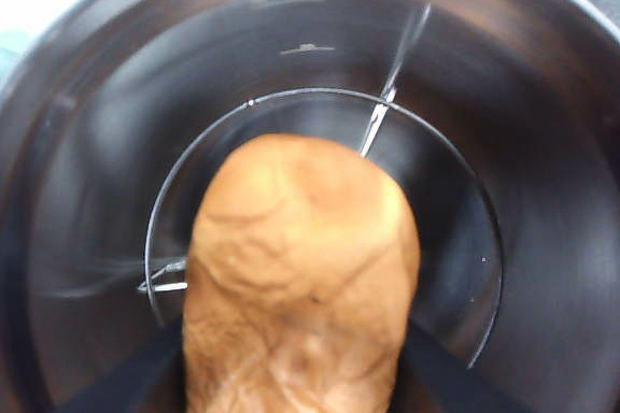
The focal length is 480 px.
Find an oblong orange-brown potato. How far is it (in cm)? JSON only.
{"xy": [297, 302], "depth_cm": 8.2}
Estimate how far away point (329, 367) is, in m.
0.080
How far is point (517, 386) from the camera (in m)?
0.132
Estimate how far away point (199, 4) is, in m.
0.114
